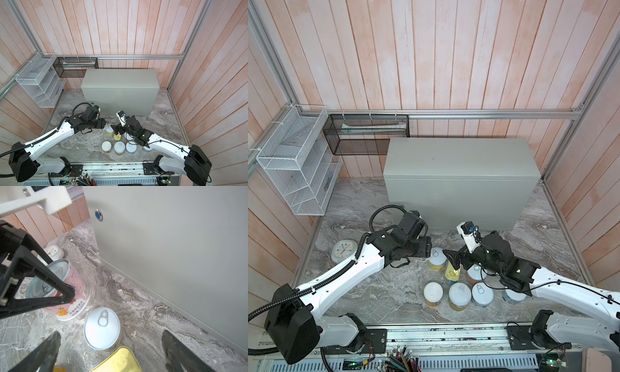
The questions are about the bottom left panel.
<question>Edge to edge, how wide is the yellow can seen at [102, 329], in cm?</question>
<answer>about 7.4 cm</answer>
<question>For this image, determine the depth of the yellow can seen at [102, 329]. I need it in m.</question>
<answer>about 0.206 m</answer>
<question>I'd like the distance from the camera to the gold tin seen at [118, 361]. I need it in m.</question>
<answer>about 0.182 m</answer>
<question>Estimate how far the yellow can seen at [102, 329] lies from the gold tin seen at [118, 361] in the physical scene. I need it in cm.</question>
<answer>about 5.6 cm</answer>
